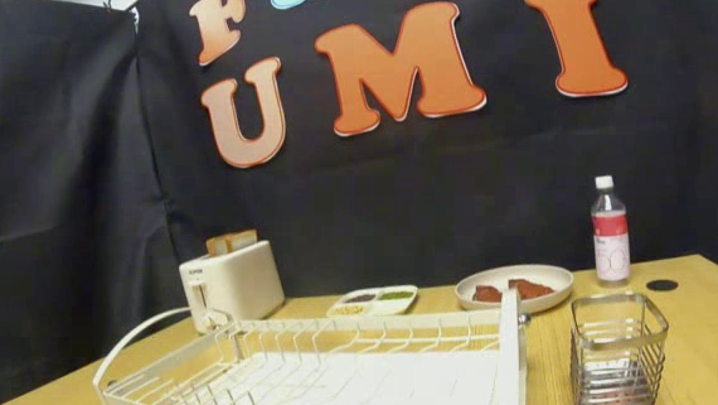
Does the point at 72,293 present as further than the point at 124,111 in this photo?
No

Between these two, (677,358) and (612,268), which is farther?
(612,268)

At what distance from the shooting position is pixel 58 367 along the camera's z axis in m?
0.779

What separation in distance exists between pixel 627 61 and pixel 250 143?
0.909 m

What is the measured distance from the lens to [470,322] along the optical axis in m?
0.404

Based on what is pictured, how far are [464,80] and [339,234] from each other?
18.73 inches

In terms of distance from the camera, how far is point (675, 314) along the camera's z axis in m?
0.379

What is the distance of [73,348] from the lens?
2.713 feet

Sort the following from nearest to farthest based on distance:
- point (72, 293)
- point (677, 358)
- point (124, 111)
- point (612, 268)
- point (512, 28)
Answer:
point (677, 358)
point (612, 268)
point (512, 28)
point (72, 293)
point (124, 111)

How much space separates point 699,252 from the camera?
0.617 metres

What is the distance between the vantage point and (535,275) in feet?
2.173

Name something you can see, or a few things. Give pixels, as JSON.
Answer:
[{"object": "white wire dish rack", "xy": [321, 384]}, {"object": "metal mesh basket", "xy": [617, 358]}]

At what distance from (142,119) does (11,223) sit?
1.851 ft

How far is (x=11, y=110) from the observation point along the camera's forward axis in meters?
0.829

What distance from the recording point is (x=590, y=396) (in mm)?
236

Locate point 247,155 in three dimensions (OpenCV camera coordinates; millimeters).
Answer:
(-284, -143, 1033)

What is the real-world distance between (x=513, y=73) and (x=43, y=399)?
42.55 inches

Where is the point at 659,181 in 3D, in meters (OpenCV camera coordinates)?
(0.584, -0.075, 0.653)
